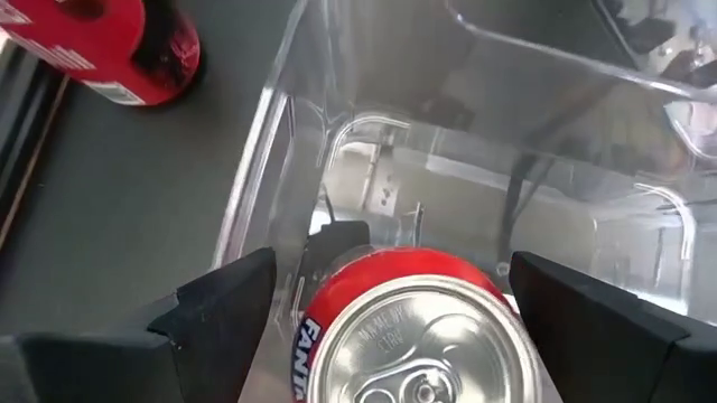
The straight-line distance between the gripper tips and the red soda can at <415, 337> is 1.4 inches.
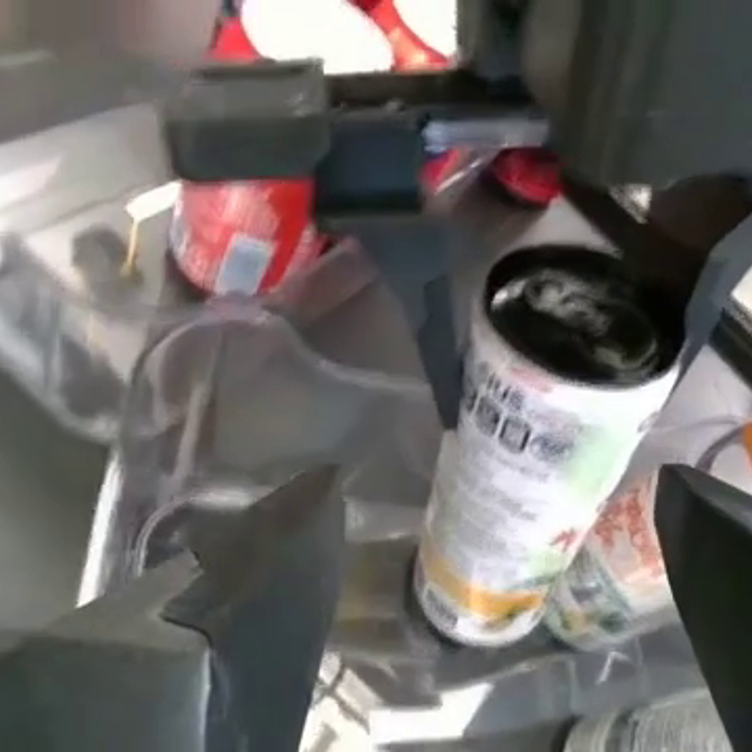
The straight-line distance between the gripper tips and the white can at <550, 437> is 2.6 inches.
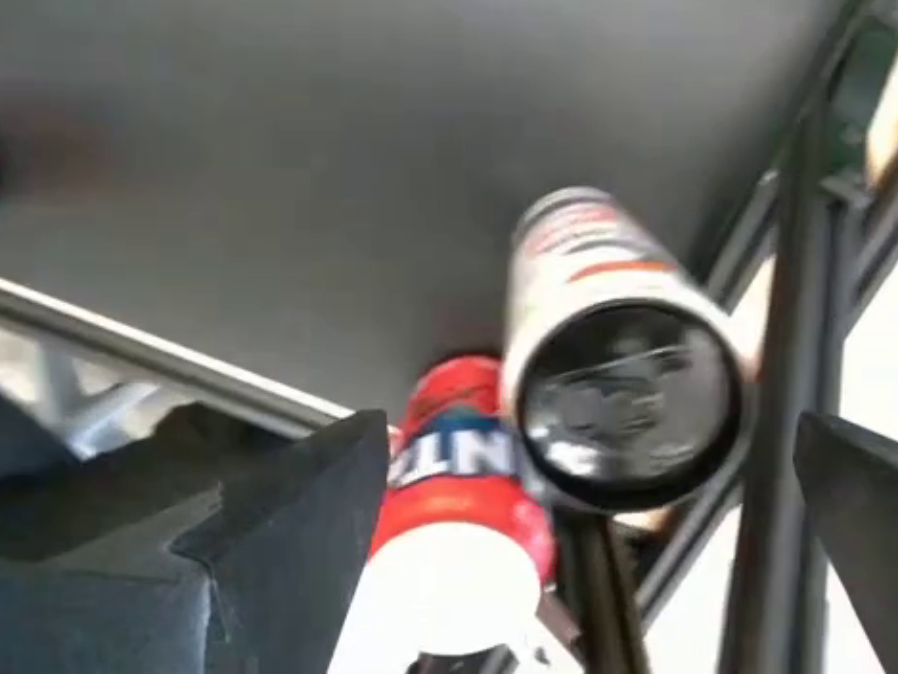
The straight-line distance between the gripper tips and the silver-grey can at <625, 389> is 3.1 inches.
